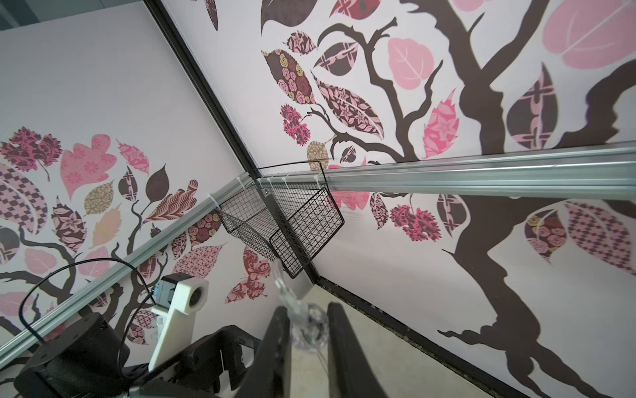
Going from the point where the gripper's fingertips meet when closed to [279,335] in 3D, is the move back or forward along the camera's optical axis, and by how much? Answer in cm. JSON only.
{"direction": "back", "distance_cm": 2.6}

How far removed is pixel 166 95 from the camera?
1.960 ft

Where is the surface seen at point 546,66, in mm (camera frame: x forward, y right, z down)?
(191, 204, -100)

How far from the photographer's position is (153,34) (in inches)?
22.66

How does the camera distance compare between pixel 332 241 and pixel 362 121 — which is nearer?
pixel 362 121

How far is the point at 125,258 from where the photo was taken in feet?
1.803

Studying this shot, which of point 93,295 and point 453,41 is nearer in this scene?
point 453,41

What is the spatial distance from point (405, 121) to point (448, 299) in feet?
1.152

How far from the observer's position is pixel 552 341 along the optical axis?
0.331m

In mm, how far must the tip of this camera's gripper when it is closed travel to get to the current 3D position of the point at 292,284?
797

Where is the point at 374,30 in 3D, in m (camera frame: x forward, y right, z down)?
(0.265, 0.077, -0.179)

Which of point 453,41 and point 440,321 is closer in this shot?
point 453,41

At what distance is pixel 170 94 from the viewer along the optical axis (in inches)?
23.76

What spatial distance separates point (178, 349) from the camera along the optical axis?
10.12 inches

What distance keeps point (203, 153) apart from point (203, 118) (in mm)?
93

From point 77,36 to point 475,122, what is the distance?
0.790 metres

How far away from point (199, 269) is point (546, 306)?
0.754 metres

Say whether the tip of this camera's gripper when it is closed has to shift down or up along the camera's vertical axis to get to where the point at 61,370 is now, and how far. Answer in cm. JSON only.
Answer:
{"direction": "down", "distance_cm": 11.7}

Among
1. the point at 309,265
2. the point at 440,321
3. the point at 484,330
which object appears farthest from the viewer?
the point at 309,265

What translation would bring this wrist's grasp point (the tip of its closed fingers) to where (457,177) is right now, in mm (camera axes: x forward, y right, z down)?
(166, 173, -65)

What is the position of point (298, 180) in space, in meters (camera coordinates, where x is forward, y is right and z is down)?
(0.510, -0.026, -0.024)

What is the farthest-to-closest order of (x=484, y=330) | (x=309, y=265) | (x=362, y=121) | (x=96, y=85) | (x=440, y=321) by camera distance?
(x=309, y=265) → (x=96, y=85) → (x=440, y=321) → (x=484, y=330) → (x=362, y=121)

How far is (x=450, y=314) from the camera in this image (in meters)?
0.453

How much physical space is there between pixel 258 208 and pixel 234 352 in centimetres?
48.3

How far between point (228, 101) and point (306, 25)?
1.189 feet

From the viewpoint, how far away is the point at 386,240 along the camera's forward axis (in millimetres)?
479

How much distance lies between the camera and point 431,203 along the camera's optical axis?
349 millimetres
